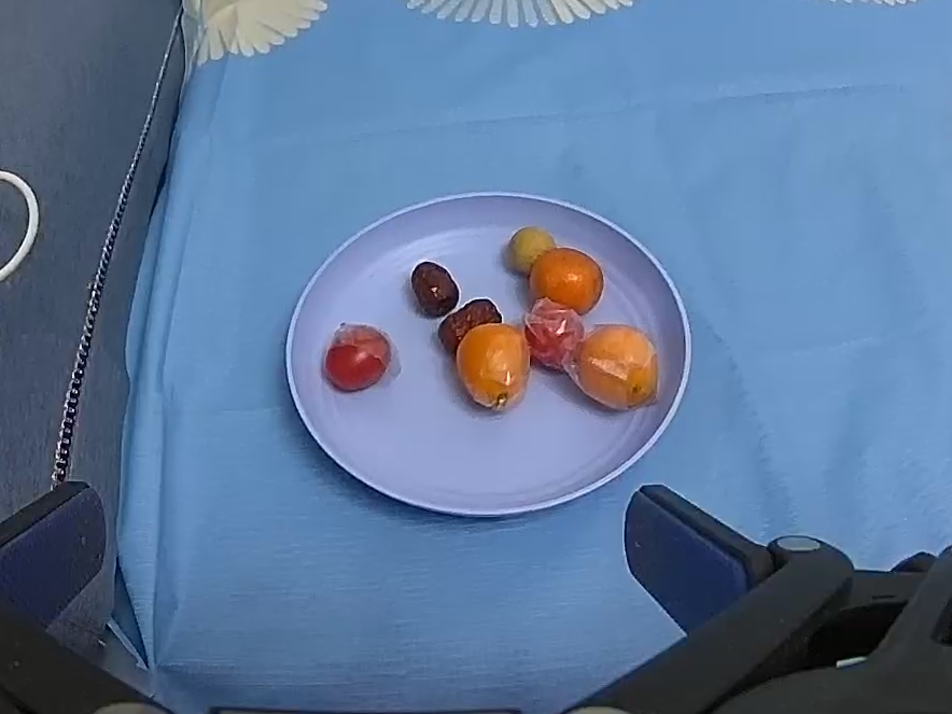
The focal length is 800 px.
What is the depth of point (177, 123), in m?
0.576
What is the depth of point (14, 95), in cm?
40.1
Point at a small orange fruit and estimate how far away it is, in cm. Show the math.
Pixel: (618, 358)
Edges: (615, 325), (615, 408)
Span in pixels = 408 − 325 = 83 px
Physical span ≈ 3.9 cm
Depth = focal length × physical span / span in pixels = 800 × 3.9 / 83 = 37.6 cm
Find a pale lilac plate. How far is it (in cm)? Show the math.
Pixel: (408, 435)
Edges: (287, 355), (690, 355)
Span in pixels = 690 − 287 = 403 px
Physical span ≈ 19.9 cm
Depth = focal length × physical span / span in pixels = 800 × 19.9 / 403 = 39.5 cm
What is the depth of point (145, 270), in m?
0.478
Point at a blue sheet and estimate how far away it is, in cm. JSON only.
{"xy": [923, 319], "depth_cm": 37.1}
